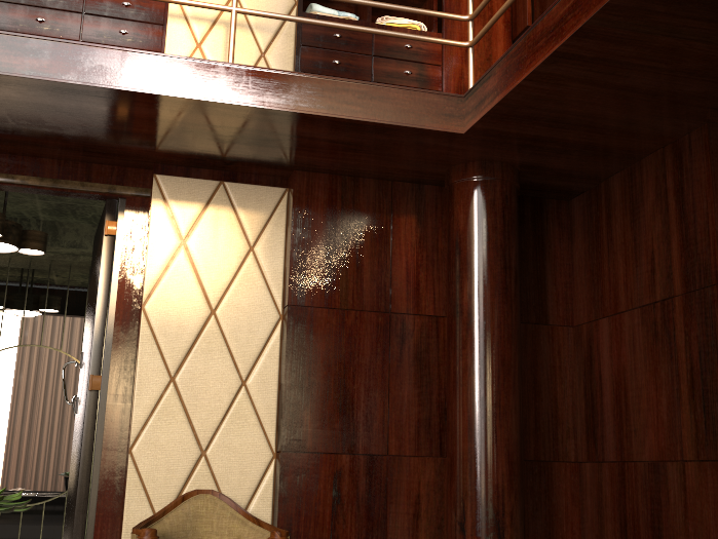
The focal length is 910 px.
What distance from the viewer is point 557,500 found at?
4.04m

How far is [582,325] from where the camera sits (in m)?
4.15

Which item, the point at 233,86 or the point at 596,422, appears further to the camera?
the point at 596,422

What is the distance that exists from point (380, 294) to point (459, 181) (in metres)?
0.60

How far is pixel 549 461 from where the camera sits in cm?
408

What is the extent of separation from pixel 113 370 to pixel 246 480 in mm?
730

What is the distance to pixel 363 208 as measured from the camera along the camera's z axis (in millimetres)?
4077

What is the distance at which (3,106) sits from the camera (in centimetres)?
339

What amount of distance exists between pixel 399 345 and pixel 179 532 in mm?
1193

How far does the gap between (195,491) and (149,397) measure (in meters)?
0.43

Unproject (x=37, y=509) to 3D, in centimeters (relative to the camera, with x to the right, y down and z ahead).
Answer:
(-186, 139, 532)

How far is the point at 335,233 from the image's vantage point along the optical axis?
13.2 ft

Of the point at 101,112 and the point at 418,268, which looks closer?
the point at 101,112

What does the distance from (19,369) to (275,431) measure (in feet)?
7.57

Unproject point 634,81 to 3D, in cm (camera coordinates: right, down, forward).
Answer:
(92, -63, 305)

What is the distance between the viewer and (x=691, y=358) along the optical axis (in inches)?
132

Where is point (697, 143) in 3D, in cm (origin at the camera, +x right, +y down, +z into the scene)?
(127, -48, 343)

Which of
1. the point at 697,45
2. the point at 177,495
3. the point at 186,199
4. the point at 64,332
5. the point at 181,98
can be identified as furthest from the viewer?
the point at 64,332

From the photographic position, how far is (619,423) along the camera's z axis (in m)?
3.80

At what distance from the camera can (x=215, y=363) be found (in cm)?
385

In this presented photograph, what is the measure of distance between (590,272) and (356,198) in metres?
1.11

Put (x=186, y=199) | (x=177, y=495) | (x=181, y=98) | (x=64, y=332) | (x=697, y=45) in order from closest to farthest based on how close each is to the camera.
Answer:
(x=697, y=45) < (x=181, y=98) < (x=177, y=495) < (x=186, y=199) < (x=64, y=332)

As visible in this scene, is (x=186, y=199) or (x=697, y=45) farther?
(x=186, y=199)
